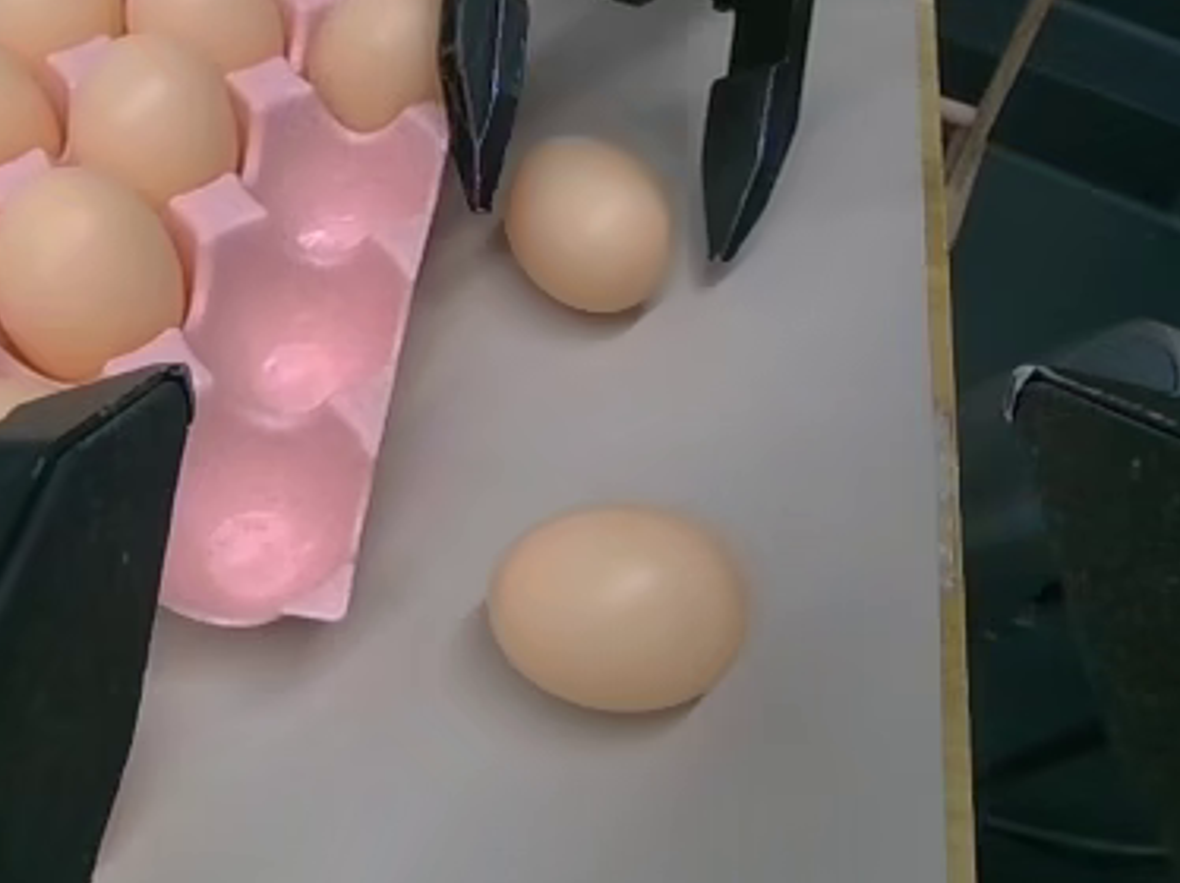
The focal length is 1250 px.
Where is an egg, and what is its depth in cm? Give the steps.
Location: (616, 607)
Opposite edges: (490, 610), (746, 610)
Size in pixels = 746 − 490 = 256 px
Physical size ≈ 4.7 cm
Depth = focal length × physical size / size in pixels = 1250 × 4.7 / 256 = 22.9 cm
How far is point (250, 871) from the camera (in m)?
0.212
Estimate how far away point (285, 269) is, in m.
0.276
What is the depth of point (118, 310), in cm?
24.8
